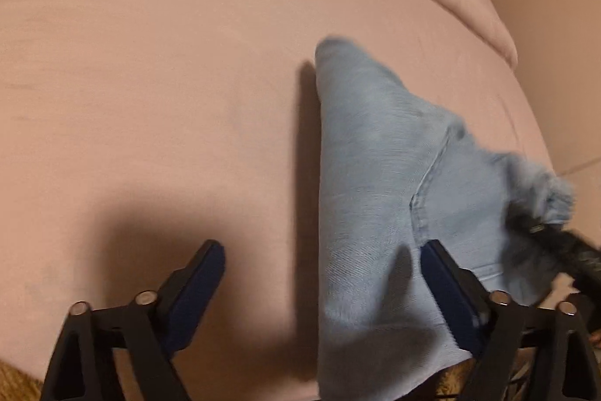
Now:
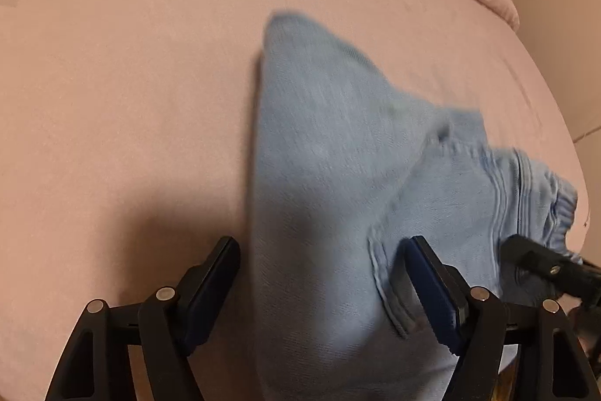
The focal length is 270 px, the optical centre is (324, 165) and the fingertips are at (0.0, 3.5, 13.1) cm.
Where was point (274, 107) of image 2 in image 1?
[338, 107]
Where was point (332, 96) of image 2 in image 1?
[380, 102]
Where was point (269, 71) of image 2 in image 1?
[330, 80]
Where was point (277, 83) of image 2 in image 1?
[339, 90]
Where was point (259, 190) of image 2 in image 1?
[325, 168]
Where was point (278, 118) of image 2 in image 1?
[341, 115]
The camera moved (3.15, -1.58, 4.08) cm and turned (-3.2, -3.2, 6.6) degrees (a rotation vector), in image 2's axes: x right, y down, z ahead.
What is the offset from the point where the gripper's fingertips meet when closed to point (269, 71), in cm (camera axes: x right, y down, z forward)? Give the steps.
In image 1: (330, 80)
Lens distortion: small
With the camera's turn undone = (330, 80) rotated by (3.2, 3.2, -6.6) degrees = (334, 62)
Disparity in x = 334 - 269 = 65 px
Pixels from centre = 334 - 324 = 10 px
Depth = (focal length × move right - pixels from centre × move ahead) / disparity = (270 × 3.15 - 10 × 4.08) / 65 = (850.5 - 40.8) / 65 = 809.7 / 65 = 12.5 cm
Right of the camera ≈ -2.7 cm
Down from the camera ≈ -4.6 cm
From the fingertips = (right, down, depth) - fingertips = (-2.7, -4.6, 12.5) - (0.0, 3.5, 13.1) = (-2.7, -8.1, -0.6) cm
Between the fingers? no
